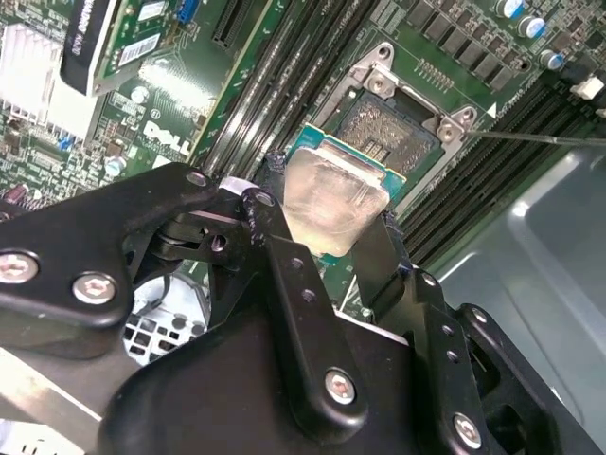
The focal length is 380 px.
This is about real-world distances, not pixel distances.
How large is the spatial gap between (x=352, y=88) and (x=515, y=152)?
0.098m

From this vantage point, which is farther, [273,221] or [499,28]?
[499,28]

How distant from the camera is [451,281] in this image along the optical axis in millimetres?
244

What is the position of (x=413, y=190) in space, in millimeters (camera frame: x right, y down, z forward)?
(65, -21, 218)

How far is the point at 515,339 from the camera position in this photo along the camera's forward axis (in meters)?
0.187

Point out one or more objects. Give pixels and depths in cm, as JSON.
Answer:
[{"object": "cpu", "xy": [334, 190], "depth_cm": 14.3}]

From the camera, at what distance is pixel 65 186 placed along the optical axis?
0.730 feet

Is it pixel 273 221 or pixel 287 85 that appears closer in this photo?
pixel 273 221

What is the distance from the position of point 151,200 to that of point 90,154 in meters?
0.153

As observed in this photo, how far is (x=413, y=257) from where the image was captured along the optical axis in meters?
0.247

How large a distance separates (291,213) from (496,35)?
0.129m

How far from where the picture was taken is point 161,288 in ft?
0.936

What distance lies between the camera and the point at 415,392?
0.077 meters

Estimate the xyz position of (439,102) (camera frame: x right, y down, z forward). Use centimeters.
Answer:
(7.1, -6.3, 19.1)

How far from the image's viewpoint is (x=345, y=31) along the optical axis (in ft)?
0.566

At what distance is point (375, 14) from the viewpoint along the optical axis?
169 mm

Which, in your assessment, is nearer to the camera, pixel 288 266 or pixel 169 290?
pixel 288 266

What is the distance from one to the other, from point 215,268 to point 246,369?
48mm
